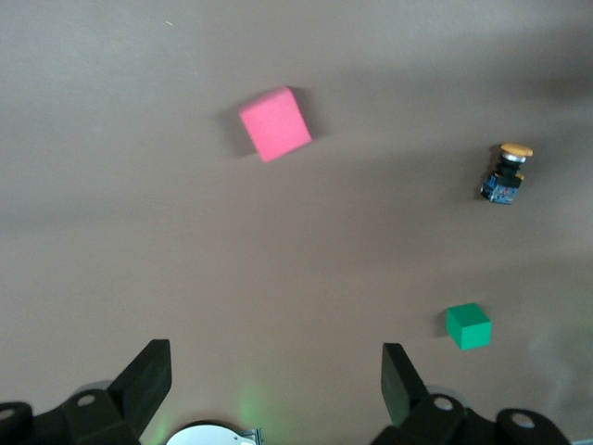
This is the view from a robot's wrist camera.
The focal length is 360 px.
> If this photo were rotated a quarter turn clockwise, which part would the green foam cube near (468,324) end up in, bottom or top?
(a) bottom
(b) top
a
> For a vector drawn from the green foam cube near (468,324) to the pink foam cube near (272,120) in image coordinates, does its horizontal component point left or right?
(a) left
(b) right
a
